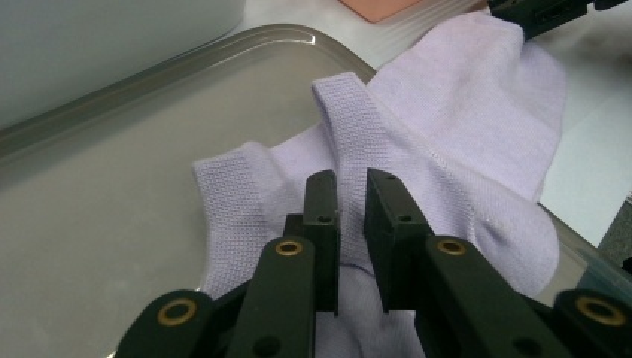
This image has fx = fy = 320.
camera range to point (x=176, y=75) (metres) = 0.146
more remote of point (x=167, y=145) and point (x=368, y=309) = point (x=167, y=145)
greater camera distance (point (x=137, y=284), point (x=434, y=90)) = point (x=434, y=90)
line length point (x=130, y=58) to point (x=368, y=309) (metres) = 0.134
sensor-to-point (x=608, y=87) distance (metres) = 0.184
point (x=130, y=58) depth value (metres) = 0.134
